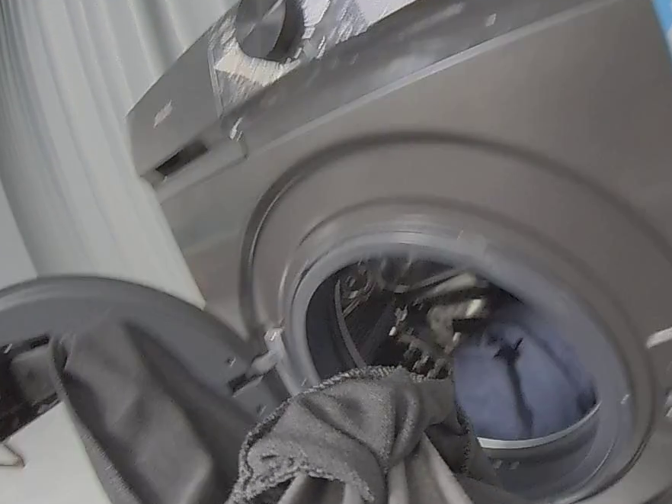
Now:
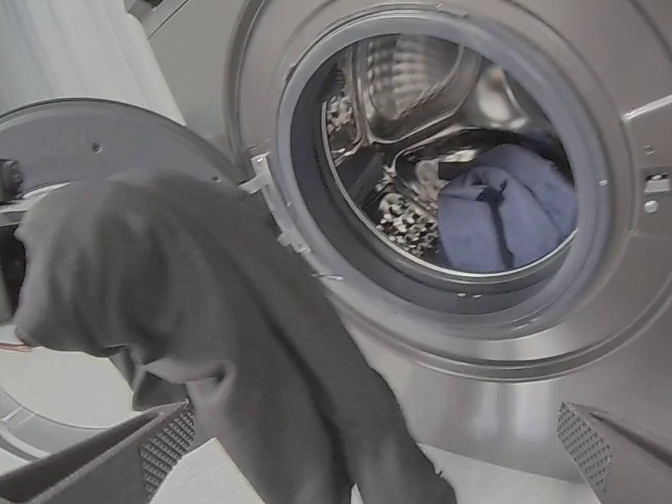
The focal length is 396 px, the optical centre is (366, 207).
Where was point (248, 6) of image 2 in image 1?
[260, 204]
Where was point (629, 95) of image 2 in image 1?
[651, 322]
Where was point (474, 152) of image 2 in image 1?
[487, 303]
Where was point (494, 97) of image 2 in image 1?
hidden
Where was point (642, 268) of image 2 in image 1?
[662, 461]
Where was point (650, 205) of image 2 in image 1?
[671, 412]
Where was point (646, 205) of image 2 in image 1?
[667, 413]
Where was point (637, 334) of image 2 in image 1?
out of view
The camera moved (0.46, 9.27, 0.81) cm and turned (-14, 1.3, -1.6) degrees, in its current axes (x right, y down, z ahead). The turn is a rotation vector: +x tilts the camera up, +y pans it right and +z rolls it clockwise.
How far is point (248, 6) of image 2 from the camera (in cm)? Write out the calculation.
In image 1: (260, 204)
Lens distortion: too large to triangulate
Depth ≈ 32.8 cm
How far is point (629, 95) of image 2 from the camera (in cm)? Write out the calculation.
In image 1: (651, 322)
Lens distortion: too large to triangulate
Depth ≈ 21.8 cm
